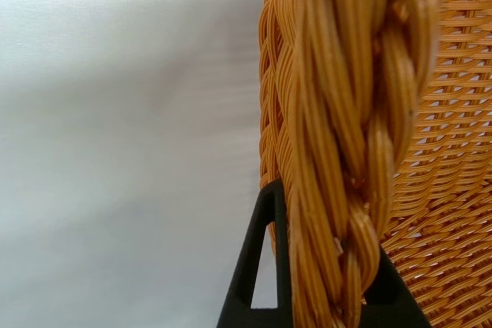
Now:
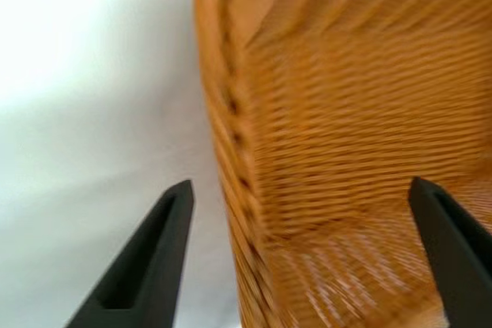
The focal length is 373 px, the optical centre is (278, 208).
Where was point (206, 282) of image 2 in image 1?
[222, 272]
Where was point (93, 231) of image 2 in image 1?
[90, 214]
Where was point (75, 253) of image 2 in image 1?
[69, 241]
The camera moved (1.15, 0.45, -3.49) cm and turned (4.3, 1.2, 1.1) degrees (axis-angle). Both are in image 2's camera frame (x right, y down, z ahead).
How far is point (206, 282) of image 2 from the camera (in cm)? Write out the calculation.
In image 1: (222, 272)
Lens distortion: small
Corrected for the turn = (222, 272) rotated by (-4.3, -1.2, -1.1) degrees = (215, 303)
Shift in y = 303 − 282 = 21 px
Pixels from centre = 303 − 208 = 95 px
Depth = (focal length × move down − pixels from centre × move ahead) ÷ shift = (373 × 0.45 − 95 × (-3.49)) ÷ 21 = (167.85 − (-331.55)) ÷ 21 = 499.4 ÷ 21 = 23.8 cm
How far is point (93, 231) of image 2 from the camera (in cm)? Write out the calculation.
In image 1: (90, 214)
Lens distortion: small
Corrected for the turn = (90, 214) rotated by (-4.3, -1.2, -1.1) degrees = (80, 246)
Shift in y = 246 − 231 = 15 px
Pixels from centre = 246 − 208 = 38 px
Depth = (focal length × move down − pixels from centre × move ahead) ÷ shift = (373 × 0.45 − 38 × (-3.49)) ÷ 15 = (167.85 − (-132.62)) ÷ 15 = 300.47 ÷ 15 = 20.0 cm
